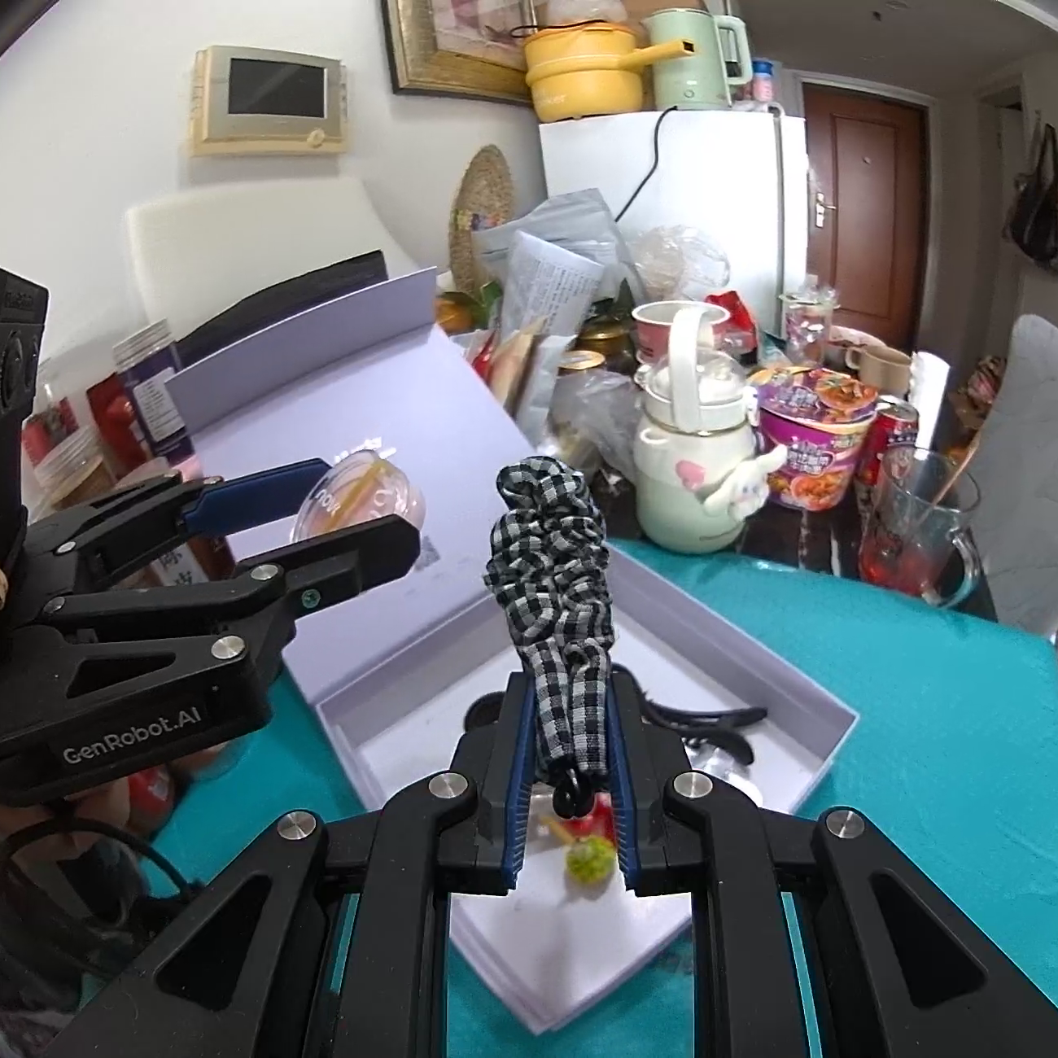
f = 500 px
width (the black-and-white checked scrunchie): 26 millimeters
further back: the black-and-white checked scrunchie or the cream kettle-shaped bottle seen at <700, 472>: the cream kettle-shaped bottle
